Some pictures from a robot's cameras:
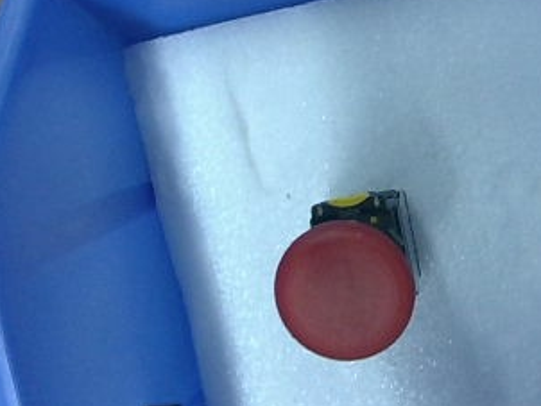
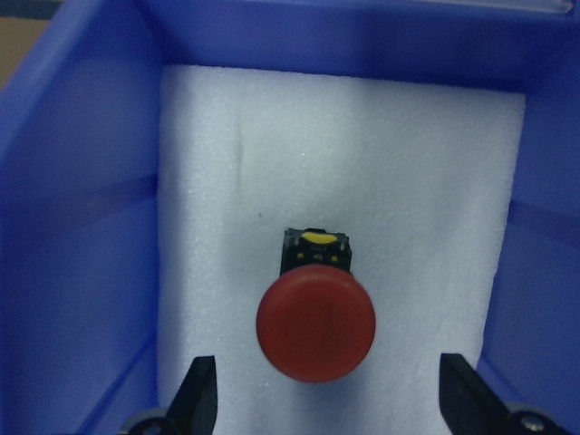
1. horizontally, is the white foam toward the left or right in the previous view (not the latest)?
Right.
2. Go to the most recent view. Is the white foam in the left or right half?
Right.
